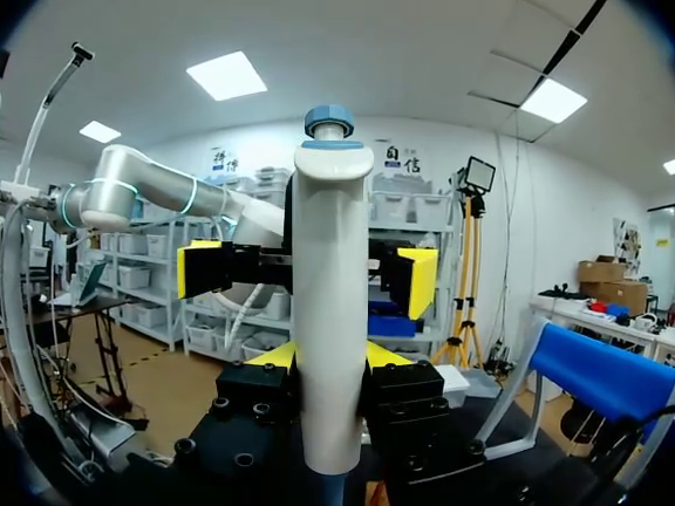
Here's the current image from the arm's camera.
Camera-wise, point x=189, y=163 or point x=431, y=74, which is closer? Point x=431, y=74
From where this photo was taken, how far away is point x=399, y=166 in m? 2.33 m
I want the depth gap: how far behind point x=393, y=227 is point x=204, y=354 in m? 0.31 m
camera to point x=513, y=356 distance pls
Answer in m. 2.10 m
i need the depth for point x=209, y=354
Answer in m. 1.94 m
